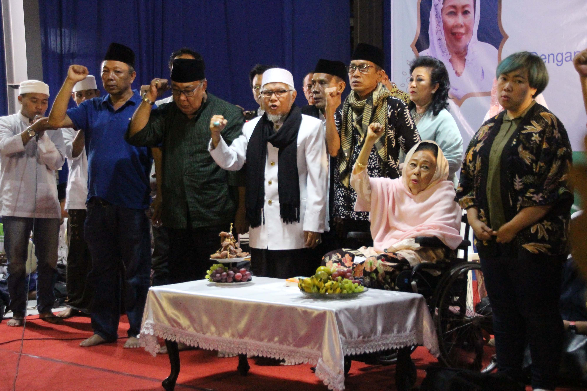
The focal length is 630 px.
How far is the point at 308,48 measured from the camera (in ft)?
20.1

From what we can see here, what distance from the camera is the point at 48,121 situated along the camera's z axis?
11.4 feet

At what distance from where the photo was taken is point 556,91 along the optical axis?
4207 millimetres

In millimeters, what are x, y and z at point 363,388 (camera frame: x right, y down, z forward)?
(329, 904, 2926)

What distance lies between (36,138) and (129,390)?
1.26m

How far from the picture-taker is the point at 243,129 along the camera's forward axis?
381cm

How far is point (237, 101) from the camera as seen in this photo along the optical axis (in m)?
6.30

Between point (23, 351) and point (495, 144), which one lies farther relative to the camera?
point (23, 351)

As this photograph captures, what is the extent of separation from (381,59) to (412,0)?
159 cm

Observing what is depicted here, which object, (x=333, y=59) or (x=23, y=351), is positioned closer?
(x=23, y=351)

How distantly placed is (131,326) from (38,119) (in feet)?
4.70

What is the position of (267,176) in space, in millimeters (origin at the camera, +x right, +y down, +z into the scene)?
(-149, -109, 3594)

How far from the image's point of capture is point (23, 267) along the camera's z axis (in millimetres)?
2912

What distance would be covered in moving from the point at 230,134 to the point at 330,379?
6.15 feet

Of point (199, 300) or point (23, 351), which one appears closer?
point (199, 300)

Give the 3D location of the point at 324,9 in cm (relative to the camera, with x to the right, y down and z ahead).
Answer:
(30, -182, 609)

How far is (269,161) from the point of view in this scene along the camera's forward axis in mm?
3625

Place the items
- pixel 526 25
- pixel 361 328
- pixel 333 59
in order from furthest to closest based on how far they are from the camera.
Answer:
1. pixel 333 59
2. pixel 526 25
3. pixel 361 328

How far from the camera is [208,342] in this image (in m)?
2.70

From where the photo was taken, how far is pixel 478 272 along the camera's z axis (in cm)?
363

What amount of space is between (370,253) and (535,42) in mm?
2163

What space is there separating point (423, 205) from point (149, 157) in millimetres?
1743

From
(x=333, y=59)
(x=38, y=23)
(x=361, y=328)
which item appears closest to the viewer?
(x=361, y=328)
